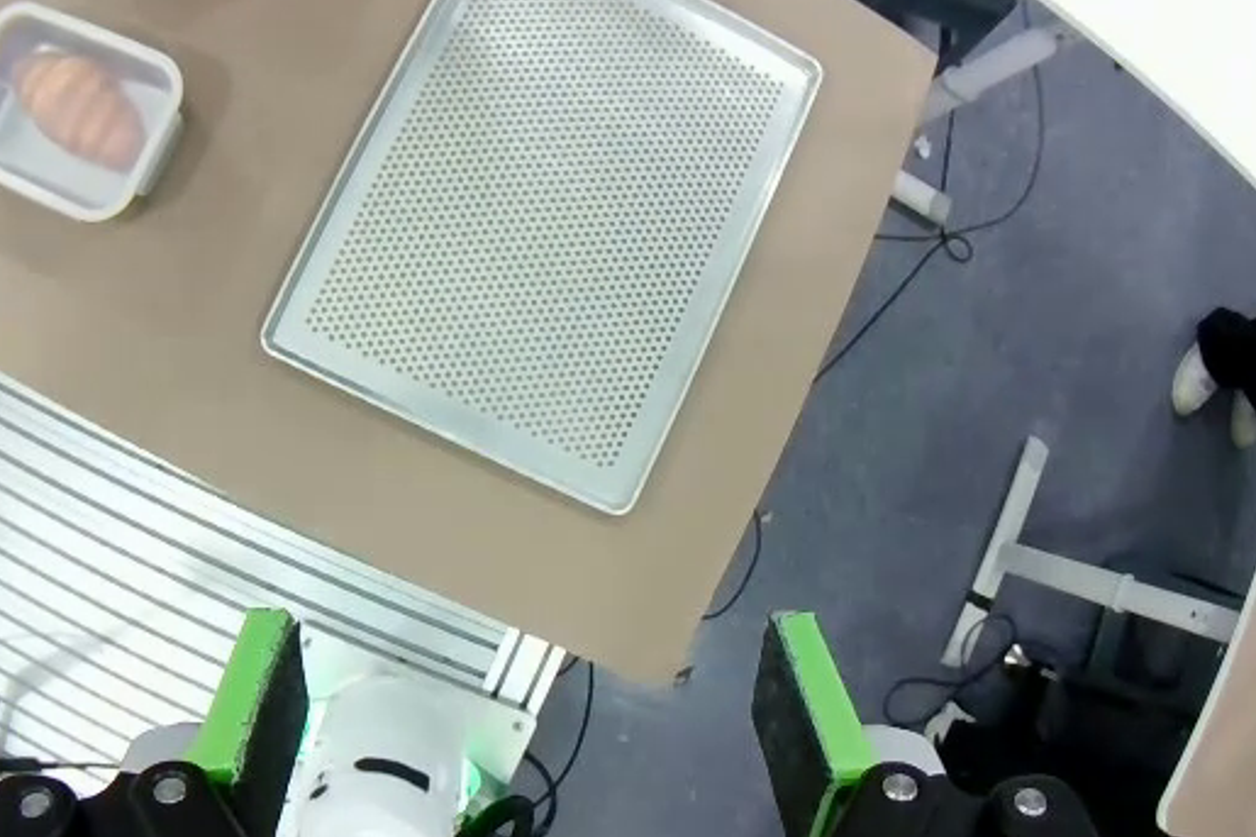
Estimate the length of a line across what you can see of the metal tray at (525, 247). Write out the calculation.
True size ≈ 30.6 cm
Edge pixels: (369, 117), (727, 290)
Size in the image = √((727 - 369)² + (290 - 117)²) = 398 px
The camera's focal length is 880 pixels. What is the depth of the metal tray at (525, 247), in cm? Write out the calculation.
Distance from the camera = focal length × true size / size in the image = 880 × 30.6 / 398 = 67.7 cm
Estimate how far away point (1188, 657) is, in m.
1.496
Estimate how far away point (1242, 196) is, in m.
1.736
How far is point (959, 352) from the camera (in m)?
1.644
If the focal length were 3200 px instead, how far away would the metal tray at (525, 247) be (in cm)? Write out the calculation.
Distance from the camera = focal length × true size / size in the image = 3200 × 30.6 / 398 = 246.0 cm
